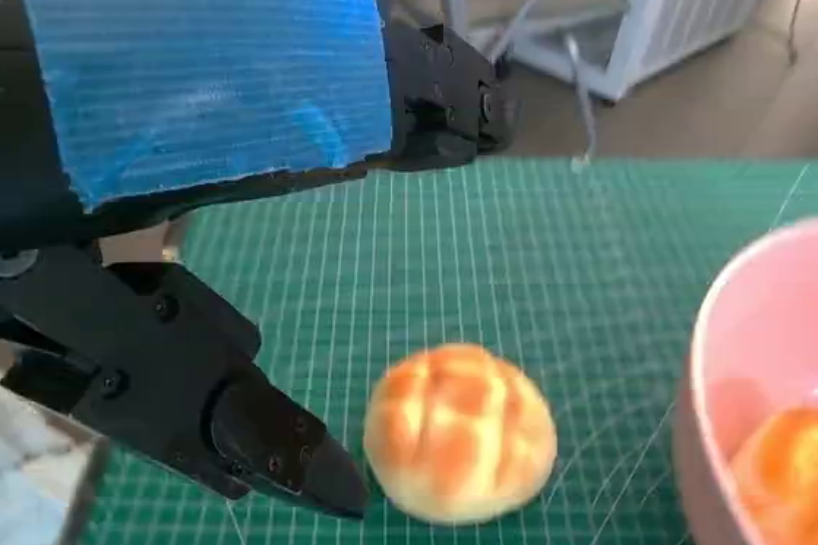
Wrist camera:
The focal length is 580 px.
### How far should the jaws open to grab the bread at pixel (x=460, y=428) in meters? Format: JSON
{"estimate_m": 0.075}

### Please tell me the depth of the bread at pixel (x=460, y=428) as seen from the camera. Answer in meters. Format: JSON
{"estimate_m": 0.217}

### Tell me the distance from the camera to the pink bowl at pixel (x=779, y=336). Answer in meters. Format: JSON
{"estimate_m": 0.245}

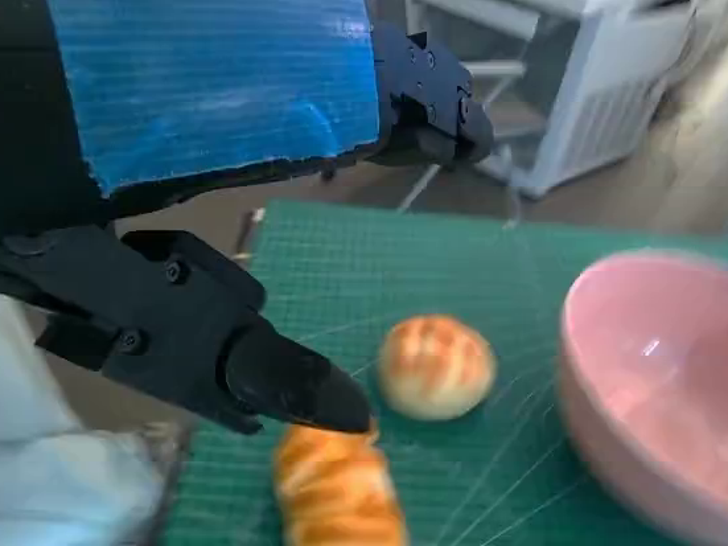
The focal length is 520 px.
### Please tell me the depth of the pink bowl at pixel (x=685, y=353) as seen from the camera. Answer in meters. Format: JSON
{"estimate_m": 0.381}

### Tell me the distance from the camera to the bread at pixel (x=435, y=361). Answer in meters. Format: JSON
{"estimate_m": 0.334}

